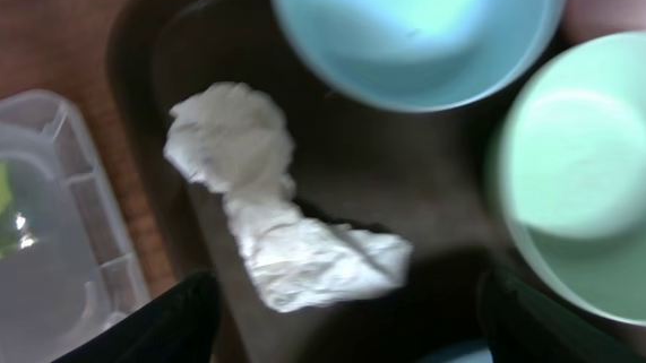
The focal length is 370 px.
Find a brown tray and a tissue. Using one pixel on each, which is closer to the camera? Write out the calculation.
Brown tray: at (139, 58), depth ≈ 19.1 cm
Tissue: at (264, 200), depth ≈ 16.5 cm
Depths: 16.5 < 19.1
Closer to the camera: tissue
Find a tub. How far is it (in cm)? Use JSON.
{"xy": [37, 238], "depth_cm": 18.0}
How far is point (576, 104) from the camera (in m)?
0.19
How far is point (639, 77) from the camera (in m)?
0.17
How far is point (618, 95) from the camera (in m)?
0.18
